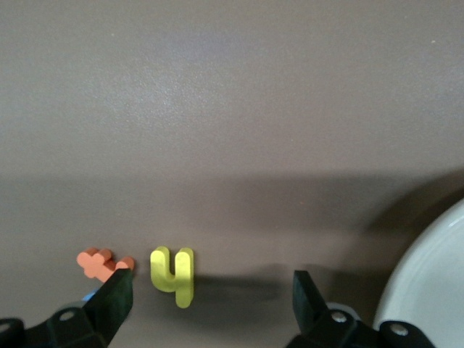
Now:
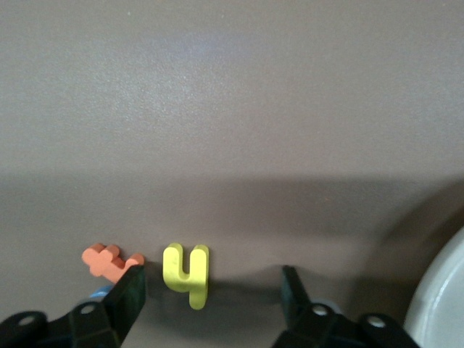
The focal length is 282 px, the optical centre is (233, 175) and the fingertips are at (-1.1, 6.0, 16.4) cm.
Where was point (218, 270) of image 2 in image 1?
[204, 270]
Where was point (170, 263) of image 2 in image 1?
[157, 265]
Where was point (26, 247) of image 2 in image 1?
[26, 252]
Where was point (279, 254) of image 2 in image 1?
[264, 252]
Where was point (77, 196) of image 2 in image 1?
[71, 204]
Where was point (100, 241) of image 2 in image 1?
[93, 245]
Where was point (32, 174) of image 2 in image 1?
[29, 184]
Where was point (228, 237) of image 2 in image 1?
[212, 239]
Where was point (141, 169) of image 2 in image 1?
[128, 178]
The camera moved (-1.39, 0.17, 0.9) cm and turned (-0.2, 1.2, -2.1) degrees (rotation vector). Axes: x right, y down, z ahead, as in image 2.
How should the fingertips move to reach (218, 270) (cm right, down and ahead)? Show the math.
Same point in image 1: (204, 270)
Lens distortion: small
Without the rotation = (204, 270) rotated by (0.2, -1.2, 2.1) degrees = (195, 268)
Disparity in x = 195 - 218 = -23 px
Pixels from centre = 195 - 233 = -38 px
Depth = (focal length × move right - pixels from centre × move ahead) / disparity = (282 × (-1.39) - (-38) × 0.9) / (-23) = (-391.98 - (-34.2)) / (-23) = -357.78 / (-23) = 15.6 cm
Right of the camera = (x - centre x) × depth / focal length = (218 - 233) × 15.6 / 282 = -0.8 cm
Down from the camera = (y - centre y) × depth / focal length = (270 - 175) × 15.6 / 282 = 5.3 cm
From the fingertips = (right, down, depth) - fingertips = (-0.8, 5.3, 15.6) - (-1.1, 6.0, 16.4) = (0.3, -0.7, -0.8) cm
Would the fingertips close on that exact spot? yes
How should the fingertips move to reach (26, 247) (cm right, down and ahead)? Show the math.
Same point in image 1: (26, 252)
Lens distortion: small
Without the rotation = (26, 252) rotated by (0.2, -1.2, 2.1) degrees = (14, 244)
Disparity in x = 14 - 26 = -12 px
Pixels from centre = 14 - 233 = -219 px
Depth = (focal length × move right - pixels from centre × move ahead) / disparity = (282 × (-1.39) - (-219) × 0.9) / (-12) = (-391.98 - (-197.1)) / (-12) = -194.88 / (-12) = 16.2 cm
Right of the camera ≈ -12.1 cm
Down from the camera ≈ 4.2 cm
From the fingertips = (right, down, depth) - fingertips = (-12.1, 4.2, 16.2) - (-1.1, 6.0, 16.4) = (-11.0, -1.8, -0.2) cm
Would the fingertips close on that exact spot? no
